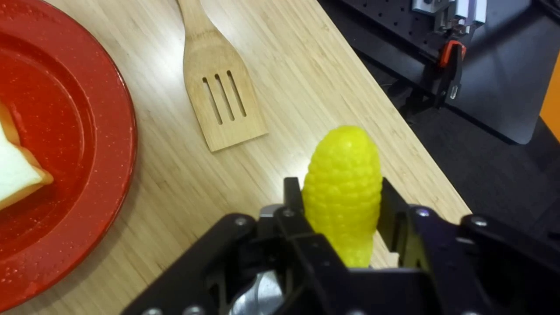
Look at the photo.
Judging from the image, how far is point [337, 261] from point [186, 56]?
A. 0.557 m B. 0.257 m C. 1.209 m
B. 0.257 m
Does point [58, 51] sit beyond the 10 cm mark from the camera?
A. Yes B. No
A. Yes
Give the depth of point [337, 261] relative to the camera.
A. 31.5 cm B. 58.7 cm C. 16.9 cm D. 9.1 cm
D. 9.1 cm
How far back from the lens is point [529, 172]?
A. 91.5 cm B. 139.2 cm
B. 139.2 cm
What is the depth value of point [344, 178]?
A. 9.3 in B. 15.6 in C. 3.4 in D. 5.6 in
D. 5.6 in
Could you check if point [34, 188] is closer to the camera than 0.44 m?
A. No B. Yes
B. Yes
